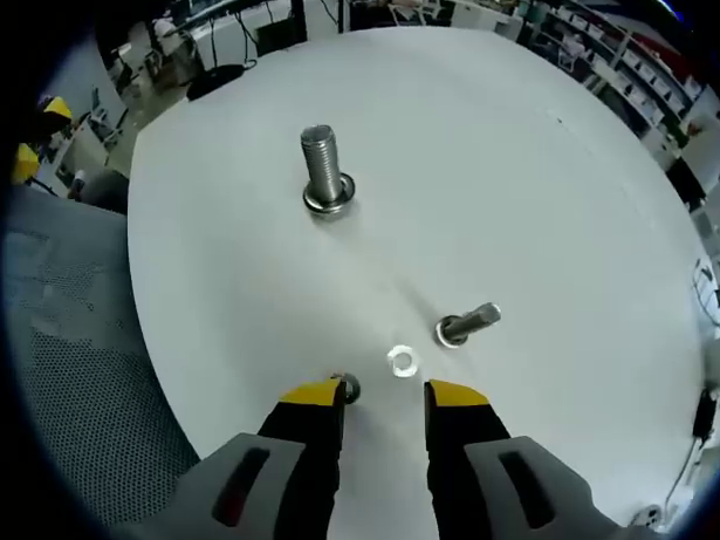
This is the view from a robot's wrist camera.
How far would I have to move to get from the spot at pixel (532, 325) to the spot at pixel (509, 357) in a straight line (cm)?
3.1cm.
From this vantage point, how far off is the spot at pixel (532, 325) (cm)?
14.2cm.
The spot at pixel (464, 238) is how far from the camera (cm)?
16.7cm.
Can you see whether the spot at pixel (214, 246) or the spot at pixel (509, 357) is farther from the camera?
The spot at pixel (214, 246).
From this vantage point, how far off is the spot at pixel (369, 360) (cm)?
13.9cm.
